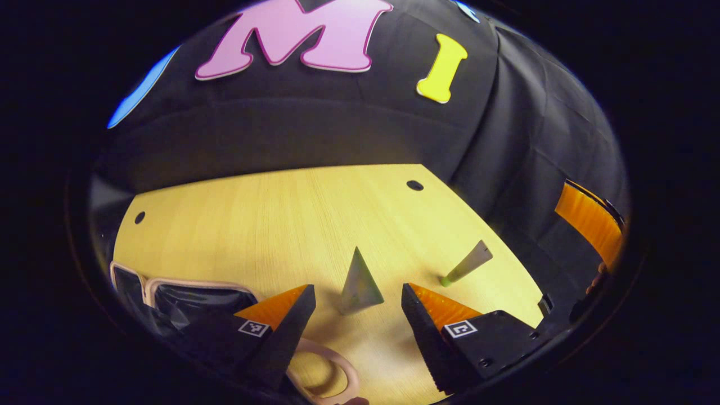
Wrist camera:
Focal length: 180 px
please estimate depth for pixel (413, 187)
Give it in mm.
501 millimetres
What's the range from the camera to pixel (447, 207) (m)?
0.454 metres
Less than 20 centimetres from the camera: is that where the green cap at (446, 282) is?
no
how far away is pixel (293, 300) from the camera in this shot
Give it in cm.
10.5 centimetres
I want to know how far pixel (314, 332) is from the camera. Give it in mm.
183 millimetres
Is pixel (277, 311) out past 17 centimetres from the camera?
no
